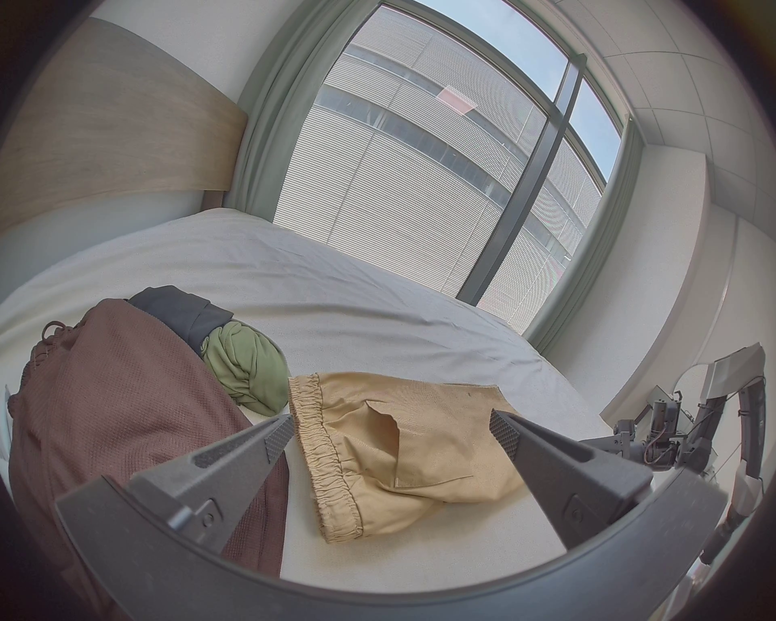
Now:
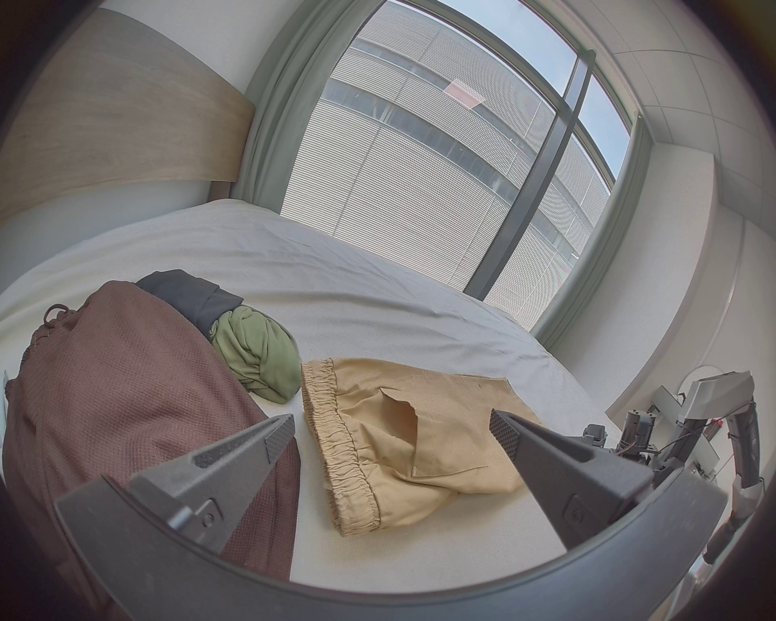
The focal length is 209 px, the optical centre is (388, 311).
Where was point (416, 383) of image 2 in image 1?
[403, 394]
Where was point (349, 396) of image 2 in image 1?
[335, 409]
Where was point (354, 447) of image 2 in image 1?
[338, 459]
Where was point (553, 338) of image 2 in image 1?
[546, 340]
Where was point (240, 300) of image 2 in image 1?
[230, 315]
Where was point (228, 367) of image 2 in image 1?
[219, 382]
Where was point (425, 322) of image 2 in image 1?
[416, 331]
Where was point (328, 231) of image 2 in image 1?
[321, 239]
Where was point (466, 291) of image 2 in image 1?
[459, 296]
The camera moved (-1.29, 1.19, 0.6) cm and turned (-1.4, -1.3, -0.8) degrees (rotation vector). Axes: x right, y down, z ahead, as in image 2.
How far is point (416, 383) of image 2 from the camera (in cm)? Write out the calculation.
Same point in image 1: (403, 394)
Lens distortion: small
With the camera's turn undone = (403, 394) rotated by (1.4, 1.3, 0.8) degrees = (406, 389)
Disparity in x = 406 - 416 = -10 px
Pixels from centre = 406 - 388 = 18 px
Depth = (focal length × move right - pixels from centre × move ahead) / disparity = (209 × (-1.29) - 18 × 0.6) / (-10) = (-269.61 - 10.8) / (-10) = -280.41 / (-10) = 28.0 cm
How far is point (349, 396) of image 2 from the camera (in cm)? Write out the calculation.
Same point in image 1: (335, 409)
Lens distortion: too large to triangulate
Depth ≈ 20.3 cm
